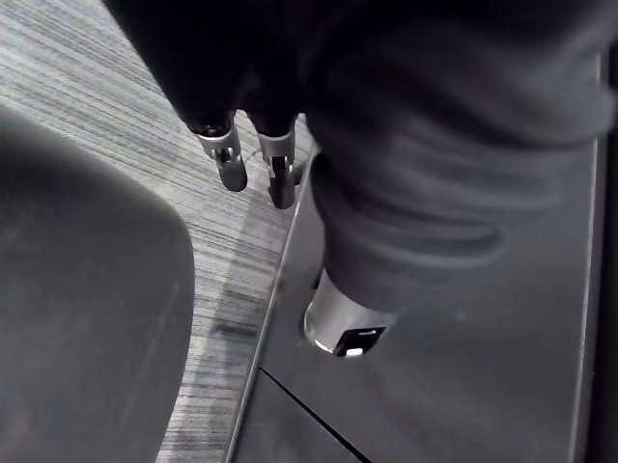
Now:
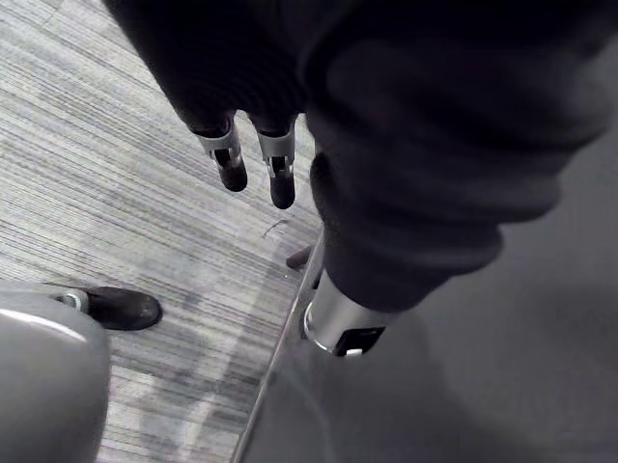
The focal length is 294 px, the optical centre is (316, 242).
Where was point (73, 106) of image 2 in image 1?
[23, 16]
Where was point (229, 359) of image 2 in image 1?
[224, 280]
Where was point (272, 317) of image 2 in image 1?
[260, 243]
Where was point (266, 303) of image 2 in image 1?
[253, 229]
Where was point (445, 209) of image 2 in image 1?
on the gripper
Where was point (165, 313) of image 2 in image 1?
hidden
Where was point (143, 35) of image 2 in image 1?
on the gripper
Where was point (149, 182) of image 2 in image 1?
[119, 104]
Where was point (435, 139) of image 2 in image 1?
on the gripper
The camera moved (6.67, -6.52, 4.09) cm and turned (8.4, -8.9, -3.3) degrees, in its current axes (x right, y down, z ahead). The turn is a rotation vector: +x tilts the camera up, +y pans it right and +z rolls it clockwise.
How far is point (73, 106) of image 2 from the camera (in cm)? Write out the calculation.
In image 1: (23, 16)
Lens distortion: too large to triangulate
Estimated depth ~ 52.0 cm
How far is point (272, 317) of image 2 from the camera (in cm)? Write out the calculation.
In image 1: (260, 243)
Lens distortion: small
Without the rotation = (260, 243) rotated by (-8.4, 8.9, 3.3) degrees = (305, 284)
Disparity in x = 305 - 272 = 33 px
Pixels from centre = 305 - 316 = -11 px
Depth = (focal length * move right - pixels from centre * move ahead) / disparity = (294 * 6.67 - (-11) * 4.09) / 33 = (1960.98 - (-44.99)) / 33 = 2005.97 / 33 = 60.8 cm
